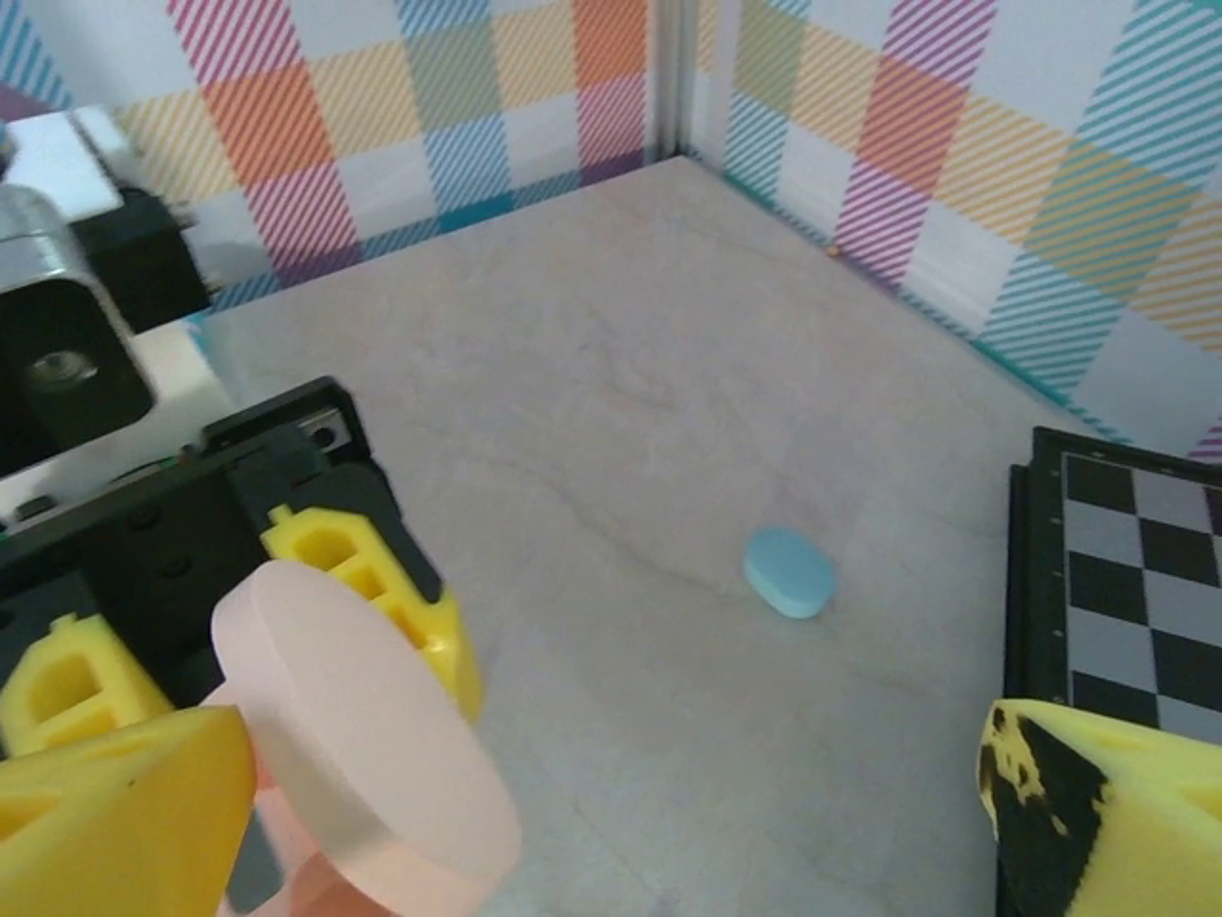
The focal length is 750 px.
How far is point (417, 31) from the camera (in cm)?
66.1
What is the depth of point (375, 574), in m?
0.150
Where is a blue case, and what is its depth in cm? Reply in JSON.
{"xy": [789, 572], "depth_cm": 44.9}
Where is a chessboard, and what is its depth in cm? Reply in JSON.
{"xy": [1127, 554], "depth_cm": 43.1}
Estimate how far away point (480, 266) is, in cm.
70.4
